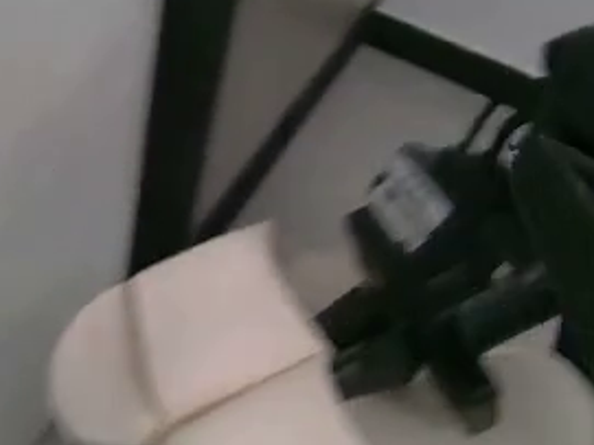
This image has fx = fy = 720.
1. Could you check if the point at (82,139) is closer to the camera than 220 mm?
No.
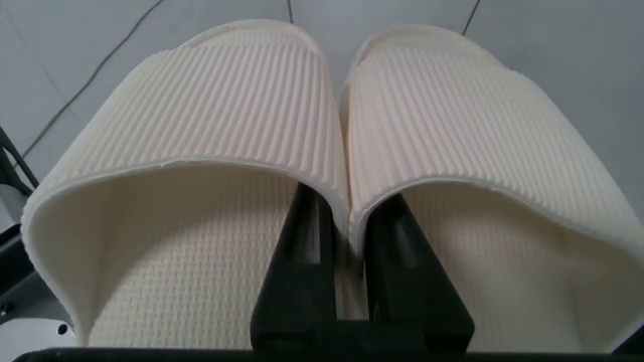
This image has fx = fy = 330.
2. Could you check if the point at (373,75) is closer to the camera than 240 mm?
Yes.
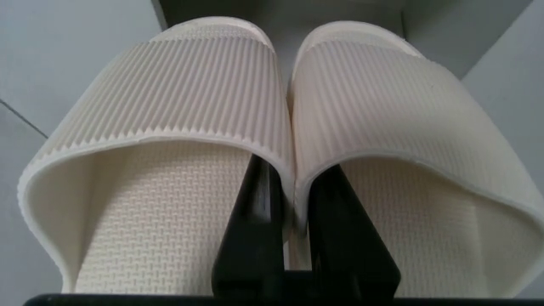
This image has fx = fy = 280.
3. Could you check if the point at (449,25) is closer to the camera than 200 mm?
No.
